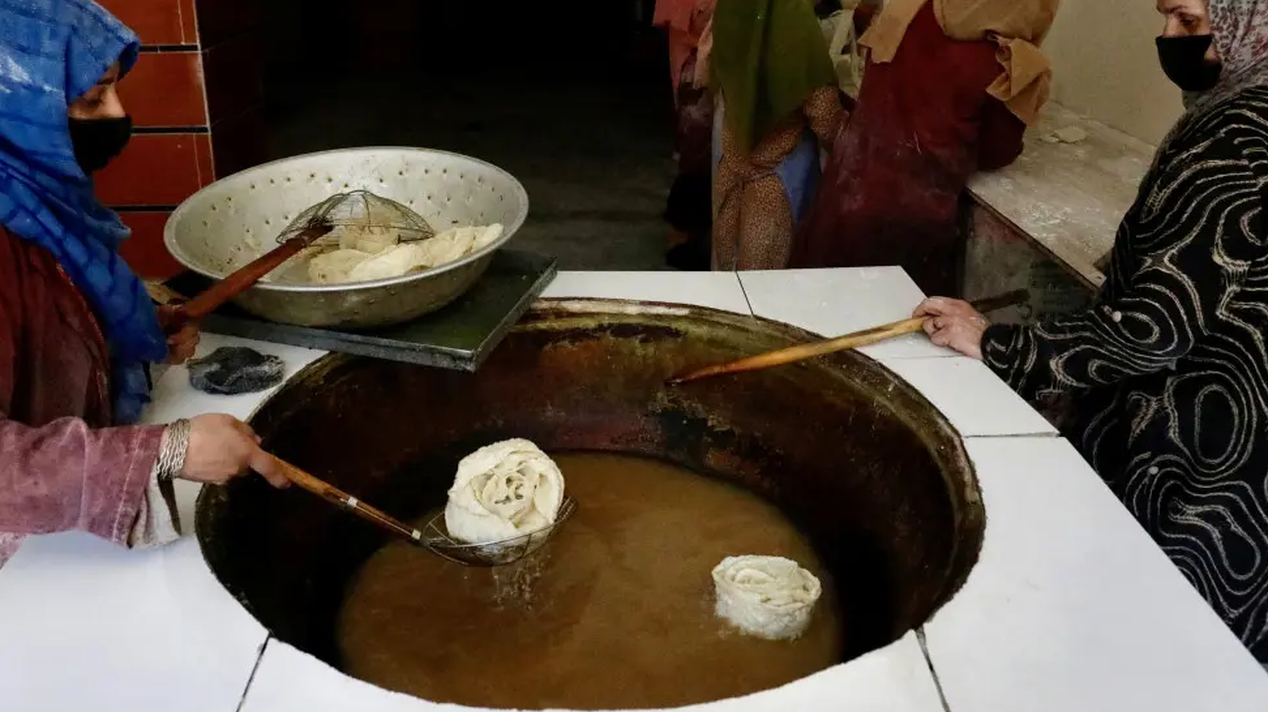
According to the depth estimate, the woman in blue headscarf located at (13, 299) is 1.34 meters from the camera.
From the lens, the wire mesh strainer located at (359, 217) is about 1.90 meters away.
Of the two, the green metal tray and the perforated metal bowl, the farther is the perforated metal bowl.
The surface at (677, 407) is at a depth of 1.92 meters.
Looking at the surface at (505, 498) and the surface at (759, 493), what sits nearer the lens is the surface at (505, 498).
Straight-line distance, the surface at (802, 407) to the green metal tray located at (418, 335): 0.59 meters.
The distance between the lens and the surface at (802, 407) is 1.80 meters.
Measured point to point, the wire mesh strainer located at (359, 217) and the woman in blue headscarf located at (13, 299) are 0.62 meters apart.
